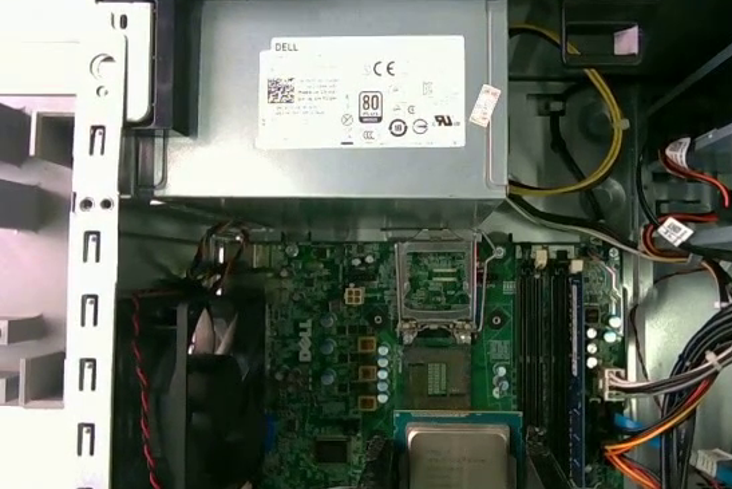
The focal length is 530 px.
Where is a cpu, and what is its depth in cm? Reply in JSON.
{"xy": [458, 477], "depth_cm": 15.4}
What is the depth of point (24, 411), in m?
0.34
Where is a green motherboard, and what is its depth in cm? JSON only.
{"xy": [315, 324], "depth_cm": 34.0}
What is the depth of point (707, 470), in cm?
29.9
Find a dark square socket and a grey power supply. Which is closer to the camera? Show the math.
Dark square socket: pixel (439, 377), depth ≈ 33.6 cm
Grey power supply: pixel (335, 90), depth ≈ 20.1 cm
Comparison: 20.1 < 33.6
Closer to the camera: grey power supply
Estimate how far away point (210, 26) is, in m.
0.20
